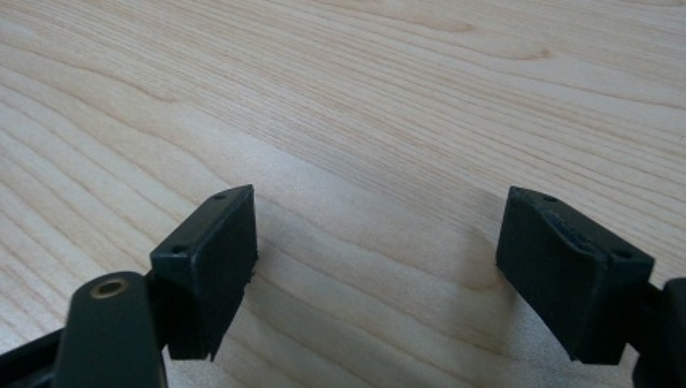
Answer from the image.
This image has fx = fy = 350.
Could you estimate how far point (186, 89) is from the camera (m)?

0.137 m

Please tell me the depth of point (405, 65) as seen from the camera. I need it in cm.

14.2 cm

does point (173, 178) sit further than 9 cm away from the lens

yes

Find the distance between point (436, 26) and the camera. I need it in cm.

15.4 cm

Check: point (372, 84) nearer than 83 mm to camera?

no

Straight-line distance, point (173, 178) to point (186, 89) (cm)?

4.1 cm

